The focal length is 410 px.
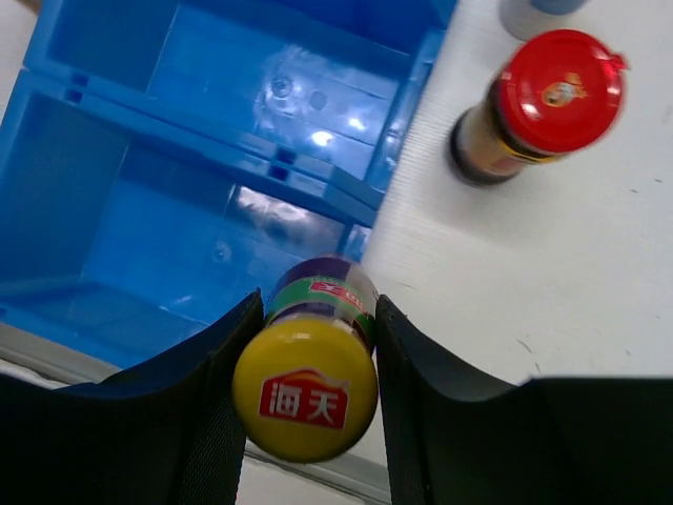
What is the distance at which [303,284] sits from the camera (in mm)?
128

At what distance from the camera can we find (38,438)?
0.138 ft

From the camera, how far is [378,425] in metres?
0.361

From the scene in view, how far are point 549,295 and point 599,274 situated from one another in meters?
0.047

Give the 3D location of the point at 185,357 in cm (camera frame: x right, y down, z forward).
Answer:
(-3.3, 2.1, 8.9)

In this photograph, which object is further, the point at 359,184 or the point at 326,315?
the point at 359,184

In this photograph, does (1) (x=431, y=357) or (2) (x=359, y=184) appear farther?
(2) (x=359, y=184)

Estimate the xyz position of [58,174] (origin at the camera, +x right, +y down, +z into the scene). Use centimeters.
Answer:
(-19.9, -6.1, 29.1)

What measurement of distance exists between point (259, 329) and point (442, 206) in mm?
258

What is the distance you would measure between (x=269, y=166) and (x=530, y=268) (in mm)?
241

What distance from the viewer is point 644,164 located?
34.7 cm

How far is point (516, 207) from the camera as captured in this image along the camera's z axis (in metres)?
0.352

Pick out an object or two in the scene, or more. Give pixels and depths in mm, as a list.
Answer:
- slim yellow-capped multicolour-banded bottle [307,363]: 90 mm

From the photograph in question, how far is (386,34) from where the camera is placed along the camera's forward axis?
1.075 feet

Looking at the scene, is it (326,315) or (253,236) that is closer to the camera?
(326,315)

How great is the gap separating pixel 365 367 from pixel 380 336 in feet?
0.102

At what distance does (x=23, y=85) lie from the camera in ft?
0.816

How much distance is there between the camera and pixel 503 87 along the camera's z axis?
0.724ft
